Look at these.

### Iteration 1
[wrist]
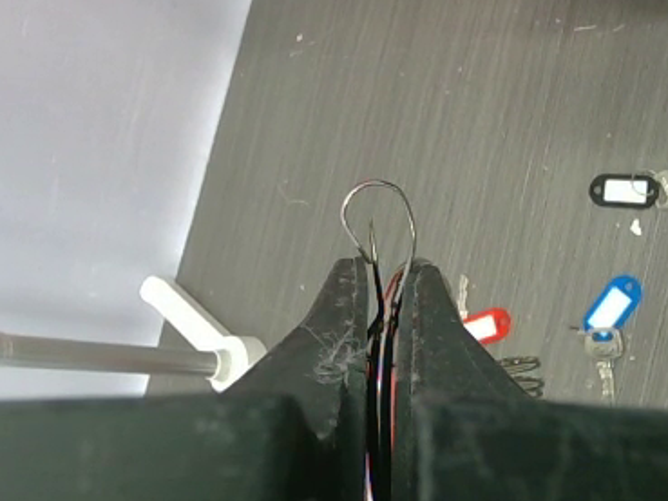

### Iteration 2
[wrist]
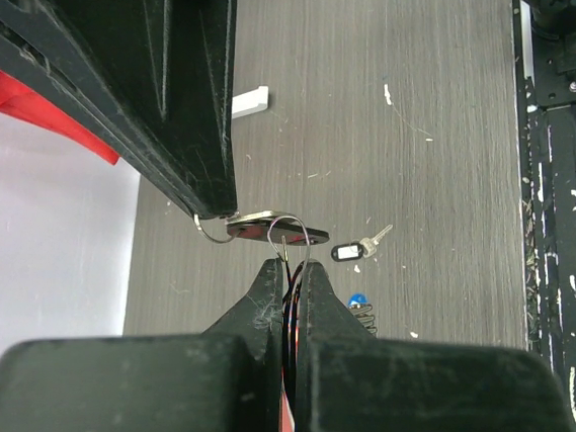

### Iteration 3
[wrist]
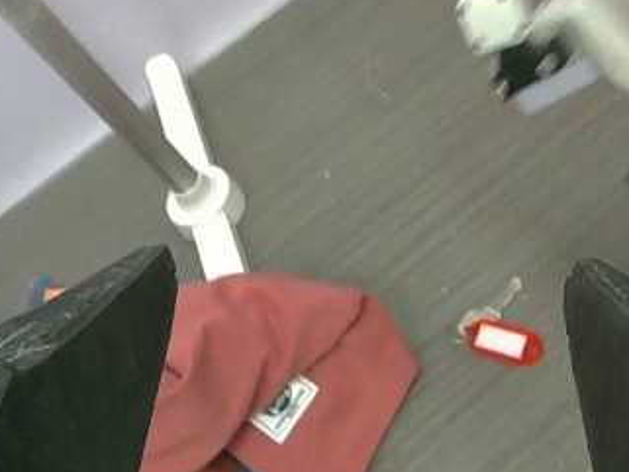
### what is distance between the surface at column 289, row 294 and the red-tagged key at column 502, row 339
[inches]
Roughly 5.3 inches.

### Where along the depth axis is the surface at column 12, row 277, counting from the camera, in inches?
Roughly 27.8 inches.

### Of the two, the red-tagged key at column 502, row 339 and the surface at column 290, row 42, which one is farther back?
The surface at column 290, row 42.

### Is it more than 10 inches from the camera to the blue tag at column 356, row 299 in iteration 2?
Yes.

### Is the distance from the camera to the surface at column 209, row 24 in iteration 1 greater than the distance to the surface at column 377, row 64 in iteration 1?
Yes.

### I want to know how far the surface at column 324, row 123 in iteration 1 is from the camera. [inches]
Roughly 26.7 inches.

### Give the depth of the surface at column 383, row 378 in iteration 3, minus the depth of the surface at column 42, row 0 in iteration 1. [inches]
-8.3 inches.

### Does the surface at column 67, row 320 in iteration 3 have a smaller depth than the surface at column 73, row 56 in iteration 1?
Yes.

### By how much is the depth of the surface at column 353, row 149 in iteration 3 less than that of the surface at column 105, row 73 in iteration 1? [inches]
5.5 inches.

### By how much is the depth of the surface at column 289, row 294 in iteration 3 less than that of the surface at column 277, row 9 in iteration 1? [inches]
11.6 inches.

